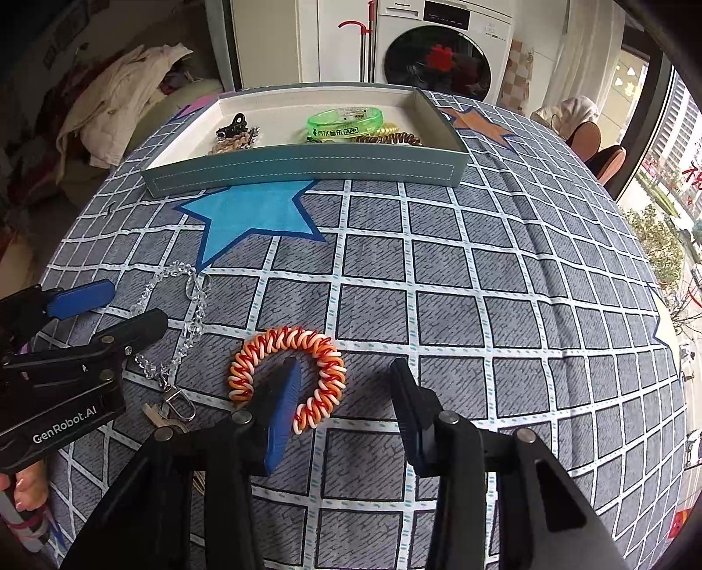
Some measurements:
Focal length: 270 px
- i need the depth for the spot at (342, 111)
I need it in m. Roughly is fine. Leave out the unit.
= 0.24
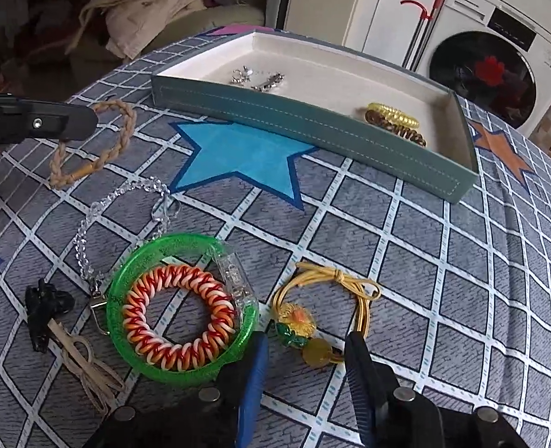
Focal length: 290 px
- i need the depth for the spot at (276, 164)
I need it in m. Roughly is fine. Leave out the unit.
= 0.20
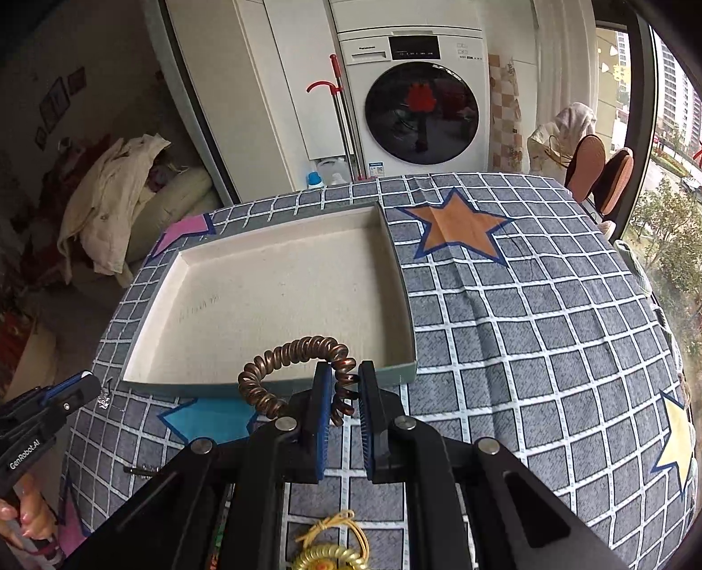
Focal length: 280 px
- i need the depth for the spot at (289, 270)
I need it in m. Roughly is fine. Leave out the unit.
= 0.31
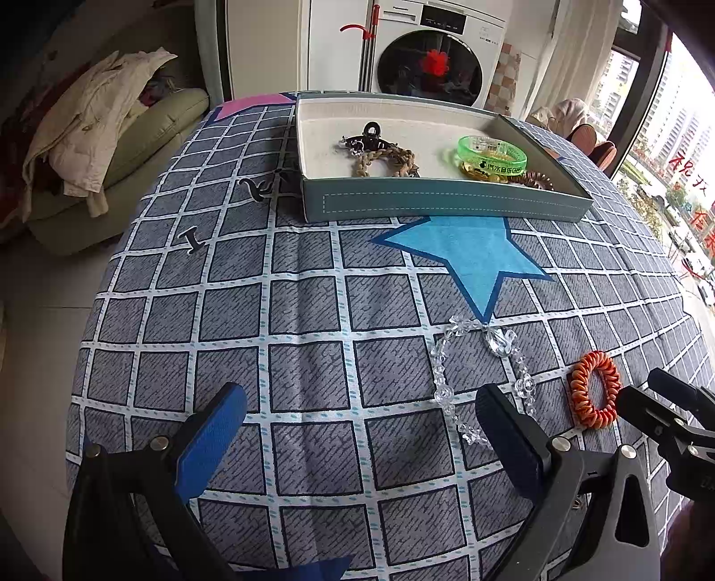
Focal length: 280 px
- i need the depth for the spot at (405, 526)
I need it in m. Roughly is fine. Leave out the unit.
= 0.09
